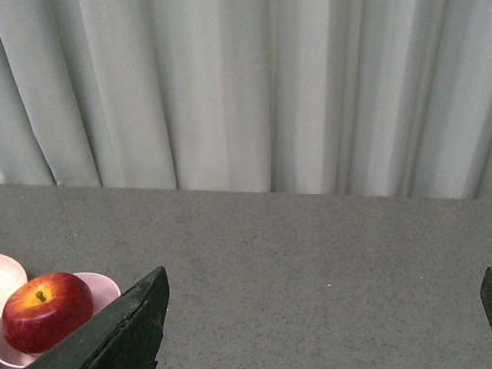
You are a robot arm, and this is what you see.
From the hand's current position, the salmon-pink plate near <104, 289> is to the left.
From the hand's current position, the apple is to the left.
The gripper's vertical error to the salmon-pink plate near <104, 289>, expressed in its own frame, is 24.9 cm down.
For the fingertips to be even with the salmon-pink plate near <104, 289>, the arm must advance 24.7 cm.
